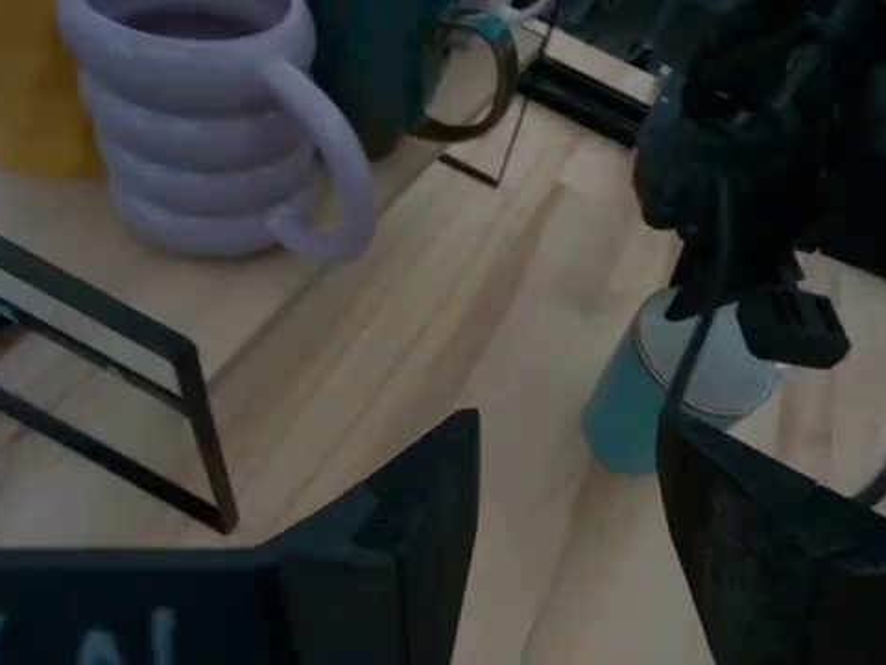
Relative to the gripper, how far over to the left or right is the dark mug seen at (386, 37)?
2.9 inches to the left
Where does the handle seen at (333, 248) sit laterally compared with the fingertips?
3.6 inches to the left
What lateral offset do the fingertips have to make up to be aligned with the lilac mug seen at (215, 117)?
4.9 inches to the left
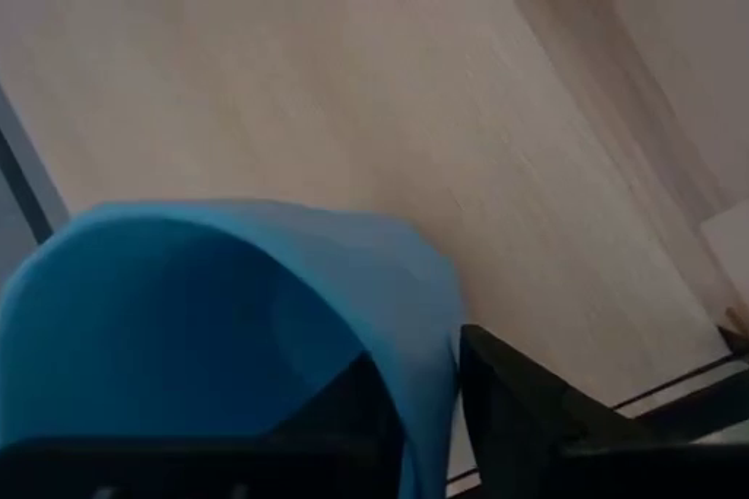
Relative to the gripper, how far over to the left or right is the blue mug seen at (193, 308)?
2.6 inches to the left
